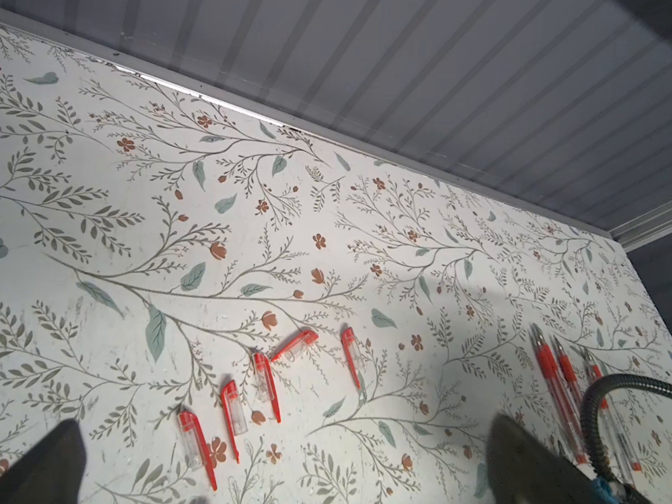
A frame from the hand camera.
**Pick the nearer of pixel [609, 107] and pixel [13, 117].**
Pixel [13, 117].

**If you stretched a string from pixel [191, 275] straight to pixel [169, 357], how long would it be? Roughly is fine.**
Approximately 66mm.

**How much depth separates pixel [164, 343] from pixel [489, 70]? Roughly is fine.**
Approximately 221mm.

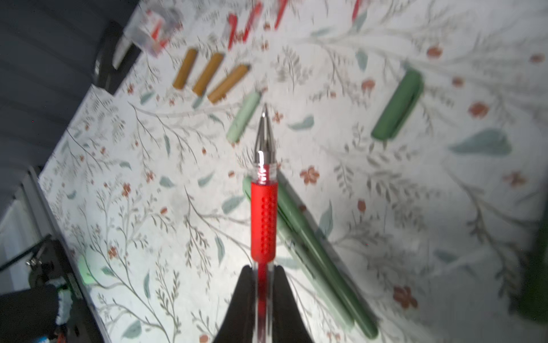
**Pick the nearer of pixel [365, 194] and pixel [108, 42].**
Pixel [365, 194].

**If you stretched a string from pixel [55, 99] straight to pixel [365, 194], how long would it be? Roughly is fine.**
Approximately 582mm.

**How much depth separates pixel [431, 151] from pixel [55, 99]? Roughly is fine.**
Approximately 246mm.

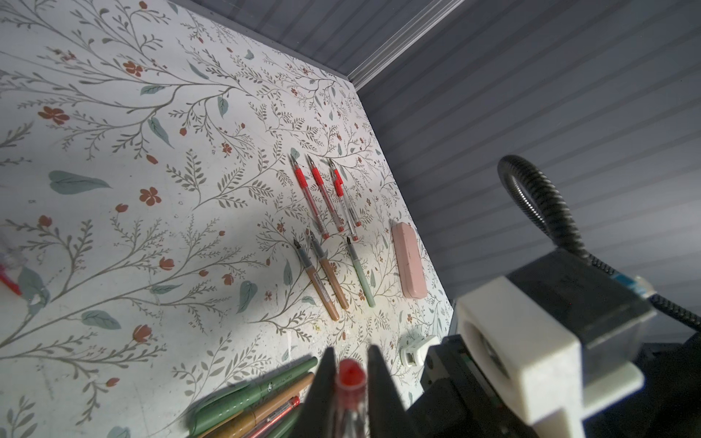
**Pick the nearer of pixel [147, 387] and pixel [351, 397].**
Pixel [351, 397].

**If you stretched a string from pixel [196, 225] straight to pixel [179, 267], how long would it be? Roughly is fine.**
Approximately 43mm.

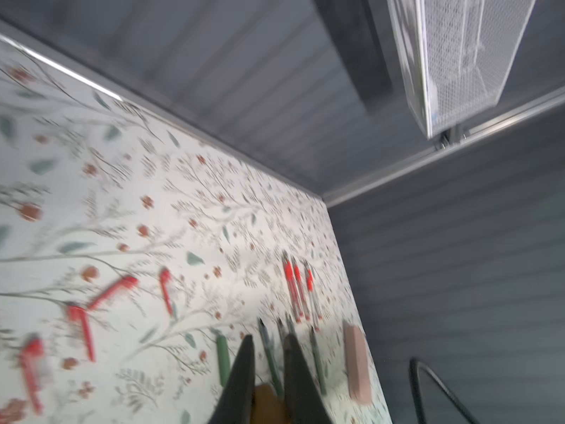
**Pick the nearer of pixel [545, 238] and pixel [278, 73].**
Pixel [278, 73].

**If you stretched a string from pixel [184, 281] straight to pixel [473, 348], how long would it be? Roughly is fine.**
Approximately 824mm.

